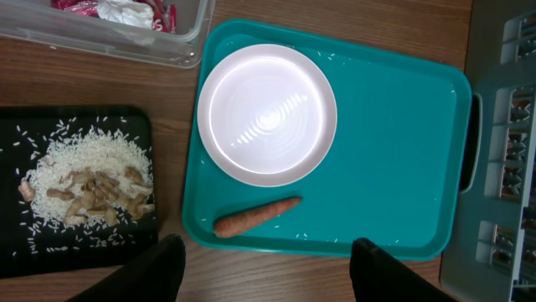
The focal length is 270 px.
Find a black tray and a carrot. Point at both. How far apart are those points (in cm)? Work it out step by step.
Black tray: pixel (36, 120), depth ≈ 32.2 cm
Carrot: pixel (233, 225), depth ≈ 35.6 cm
Gap across the image ≈ 26.7 cm
Depth gap = 35.6 - 32.2 = 3.4 cm
Total distance = √(gap across the image² + depth gap²) = √(26.7² + 3.4²) = 26.9 cm
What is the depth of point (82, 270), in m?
0.344
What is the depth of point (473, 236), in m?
0.402
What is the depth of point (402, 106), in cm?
41.7
